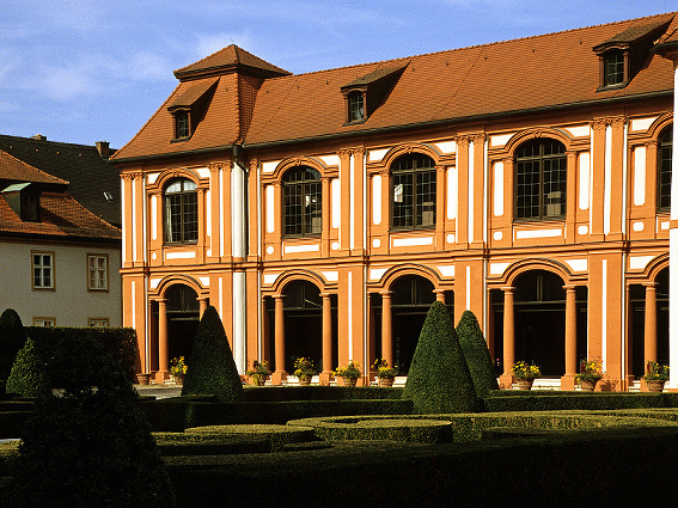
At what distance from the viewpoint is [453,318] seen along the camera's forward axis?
3286cm

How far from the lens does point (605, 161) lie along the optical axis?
1196 inches

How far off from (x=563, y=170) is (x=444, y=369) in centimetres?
1454

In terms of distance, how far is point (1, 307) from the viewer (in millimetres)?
41589

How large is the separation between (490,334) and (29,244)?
20554 millimetres

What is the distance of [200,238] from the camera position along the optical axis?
37.6 m

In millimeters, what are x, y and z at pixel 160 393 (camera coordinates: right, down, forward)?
(-5619, 4412, 33284)

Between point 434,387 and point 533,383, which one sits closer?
point 434,387

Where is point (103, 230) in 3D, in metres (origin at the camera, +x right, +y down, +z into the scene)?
(-10.35, -1.05, 46.35)

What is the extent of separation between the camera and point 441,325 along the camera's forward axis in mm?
18369

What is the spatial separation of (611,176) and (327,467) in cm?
2372

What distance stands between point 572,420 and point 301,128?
21613mm

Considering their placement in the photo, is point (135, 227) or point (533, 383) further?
point (135, 227)

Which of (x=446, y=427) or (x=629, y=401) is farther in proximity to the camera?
(x=629, y=401)

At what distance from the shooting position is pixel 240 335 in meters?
36.9

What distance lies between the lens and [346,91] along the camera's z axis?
116 feet

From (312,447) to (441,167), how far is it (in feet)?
69.1

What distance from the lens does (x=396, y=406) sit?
18677 mm

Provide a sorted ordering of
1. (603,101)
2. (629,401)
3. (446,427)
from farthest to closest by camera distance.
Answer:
(603,101)
(629,401)
(446,427)

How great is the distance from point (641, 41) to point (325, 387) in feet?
49.5

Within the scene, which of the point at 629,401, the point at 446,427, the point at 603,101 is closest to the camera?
the point at 446,427

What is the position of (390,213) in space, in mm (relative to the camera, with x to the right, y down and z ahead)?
(1668, -1319, 34290)

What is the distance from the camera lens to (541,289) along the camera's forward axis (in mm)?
32407
